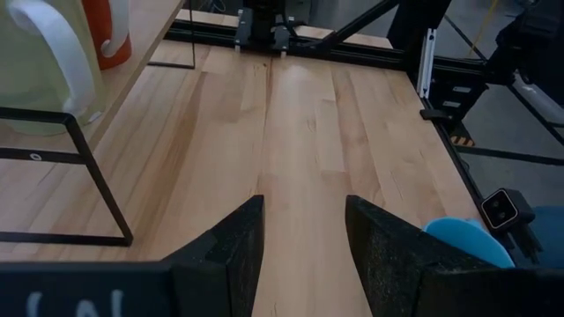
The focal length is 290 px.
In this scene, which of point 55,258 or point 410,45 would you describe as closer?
point 55,258

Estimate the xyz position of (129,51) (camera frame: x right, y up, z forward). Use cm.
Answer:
(-17.5, 12.5, 32.2)

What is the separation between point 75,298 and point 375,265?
7.0 centimetres

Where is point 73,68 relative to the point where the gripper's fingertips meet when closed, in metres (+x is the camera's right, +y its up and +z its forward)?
(-0.137, 0.075, 0.061)

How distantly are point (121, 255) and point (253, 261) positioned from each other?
0.30 meters

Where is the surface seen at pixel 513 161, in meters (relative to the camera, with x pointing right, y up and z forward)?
(1.573, -0.001, 1.934)

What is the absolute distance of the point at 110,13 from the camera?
24.1 centimetres

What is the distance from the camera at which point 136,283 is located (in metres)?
0.03

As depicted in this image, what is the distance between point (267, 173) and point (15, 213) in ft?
1.01

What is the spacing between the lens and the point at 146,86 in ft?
1.74

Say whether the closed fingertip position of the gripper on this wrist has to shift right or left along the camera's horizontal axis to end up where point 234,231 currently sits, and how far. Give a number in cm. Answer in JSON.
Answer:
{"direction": "left", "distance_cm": 2.3}

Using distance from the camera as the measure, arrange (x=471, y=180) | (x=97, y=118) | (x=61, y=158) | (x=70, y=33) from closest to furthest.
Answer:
(x=70, y=33), (x=61, y=158), (x=97, y=118), (x=471, y=180)

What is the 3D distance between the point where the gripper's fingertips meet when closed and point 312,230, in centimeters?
27.1

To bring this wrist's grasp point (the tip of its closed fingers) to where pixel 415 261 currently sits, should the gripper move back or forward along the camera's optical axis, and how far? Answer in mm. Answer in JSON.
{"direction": "back", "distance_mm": 48}

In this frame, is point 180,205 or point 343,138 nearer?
point 180,205

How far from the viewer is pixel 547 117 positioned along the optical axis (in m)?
2.38

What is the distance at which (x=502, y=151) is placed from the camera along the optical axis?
6.563 feet

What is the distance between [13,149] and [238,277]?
25.2cm

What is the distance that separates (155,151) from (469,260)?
0.43 metres

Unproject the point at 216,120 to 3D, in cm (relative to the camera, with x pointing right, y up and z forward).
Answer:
(-11.6, 7.1, 49.1)

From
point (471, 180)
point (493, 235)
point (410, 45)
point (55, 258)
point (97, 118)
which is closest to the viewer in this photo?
point (97, 118)

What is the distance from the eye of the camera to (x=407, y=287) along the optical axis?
0.07m

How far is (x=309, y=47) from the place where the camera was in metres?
0.68

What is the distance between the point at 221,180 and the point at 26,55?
254 mm

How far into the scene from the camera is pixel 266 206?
1.269 ft

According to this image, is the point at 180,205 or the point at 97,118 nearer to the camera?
the point at 97,118

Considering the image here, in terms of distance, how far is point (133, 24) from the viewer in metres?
0.38
